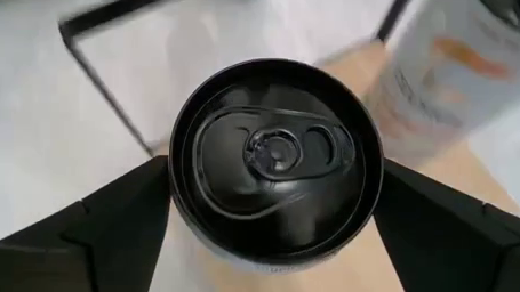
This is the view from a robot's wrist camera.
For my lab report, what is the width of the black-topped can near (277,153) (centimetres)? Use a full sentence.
Edge to edge, the black-topped can near (277,153) spans 5.4 cm.
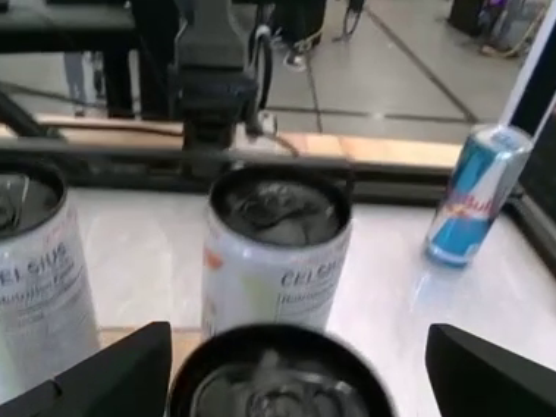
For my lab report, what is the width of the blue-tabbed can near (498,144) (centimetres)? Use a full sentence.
Edge to edge, the blue-tabbed can near (498,144) spans 5.1 cm.
